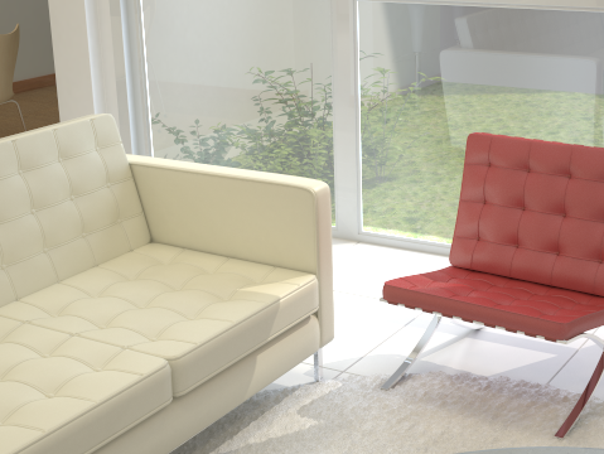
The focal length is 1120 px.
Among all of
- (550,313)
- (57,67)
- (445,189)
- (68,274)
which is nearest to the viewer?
(550,313)

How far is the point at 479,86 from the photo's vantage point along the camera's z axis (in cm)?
496

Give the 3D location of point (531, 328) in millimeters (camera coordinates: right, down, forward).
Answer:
(722, 319, 3470)

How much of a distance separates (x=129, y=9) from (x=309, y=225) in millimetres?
2590

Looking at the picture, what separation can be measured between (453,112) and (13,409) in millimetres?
2744

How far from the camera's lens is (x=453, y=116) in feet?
16.6

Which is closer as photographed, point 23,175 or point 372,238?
point 23,175

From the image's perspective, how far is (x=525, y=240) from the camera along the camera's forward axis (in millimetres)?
3970

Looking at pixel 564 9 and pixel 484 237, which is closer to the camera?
pixel 484 237

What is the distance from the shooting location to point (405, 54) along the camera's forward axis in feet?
16.8

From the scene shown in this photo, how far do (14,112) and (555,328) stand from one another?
6.41 metres

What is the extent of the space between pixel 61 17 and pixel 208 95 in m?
0.91

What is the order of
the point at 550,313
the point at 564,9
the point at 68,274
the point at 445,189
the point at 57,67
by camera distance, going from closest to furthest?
the point at 550,313
the point at 68,274
the point at 564,9
the point at 445,189
the point at 57,67

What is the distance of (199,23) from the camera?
18.7ft

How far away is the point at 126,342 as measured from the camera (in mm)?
3312

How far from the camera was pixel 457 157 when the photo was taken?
201 inches

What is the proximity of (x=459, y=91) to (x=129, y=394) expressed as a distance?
254 cm

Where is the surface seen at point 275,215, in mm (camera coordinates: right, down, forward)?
(-89, -41, 3841)

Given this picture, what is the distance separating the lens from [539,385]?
12.7ft

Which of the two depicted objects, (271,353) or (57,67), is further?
(57,67)

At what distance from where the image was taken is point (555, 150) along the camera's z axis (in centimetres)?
390

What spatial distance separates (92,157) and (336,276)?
57.4 inches

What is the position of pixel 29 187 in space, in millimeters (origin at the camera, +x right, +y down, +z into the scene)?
(-892, -132, 3756)
